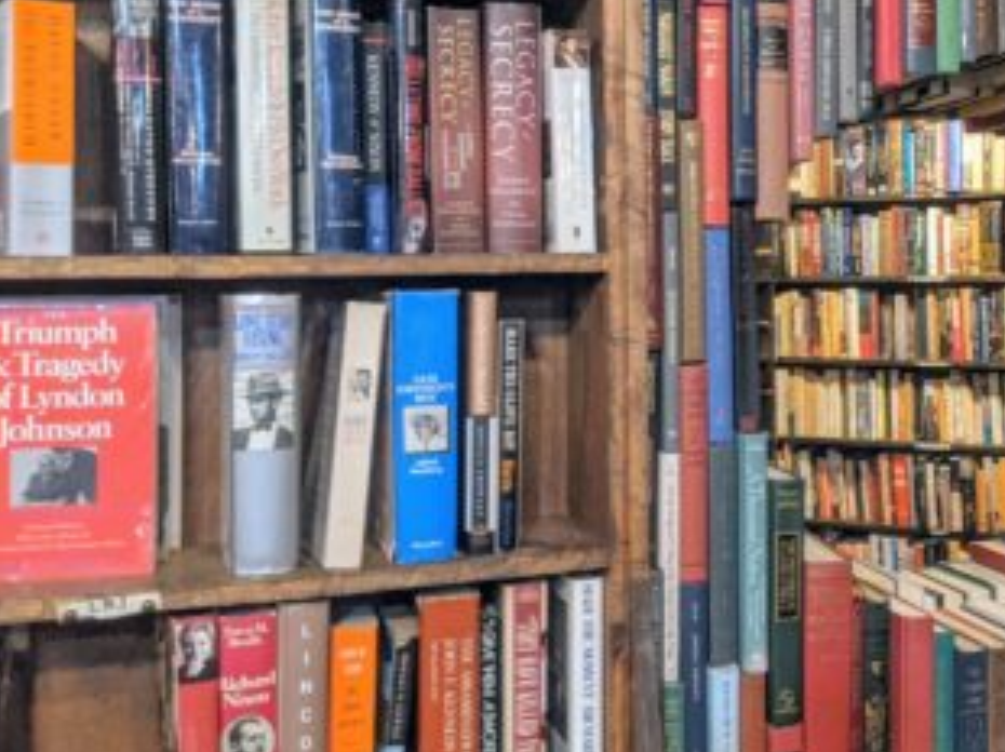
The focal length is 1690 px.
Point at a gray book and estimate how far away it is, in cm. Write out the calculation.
Pixel: (260, 432)
Opposite edges: (260, 293), (260, 575)
Span in the image = 575 − 293 = 282 px
Actual span ≈ 23.9 cm
Distance = focal length × actual span ÷ span in the image = 1690 × 23.9 ÷ 282 = 143.2 cm
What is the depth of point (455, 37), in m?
1.519
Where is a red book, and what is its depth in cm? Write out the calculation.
Pixel: (56, 439)
Opposite edges: (50, 578), (63, 303)
Span in the image = √((63 − 50)² + (578 − 303)²) = 275 px
Actual span ≈ 22.9 cm
Distance = focal length × actual span ÷ span in the image = 1690 × 22.9 ÷ 275 = 140.7 cm
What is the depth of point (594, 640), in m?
1.511
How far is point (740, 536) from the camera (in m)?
1.602
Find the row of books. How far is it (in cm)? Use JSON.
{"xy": [280, 432], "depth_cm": 143.7}
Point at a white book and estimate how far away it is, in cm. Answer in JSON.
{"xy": [264, 111], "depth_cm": 144.8}
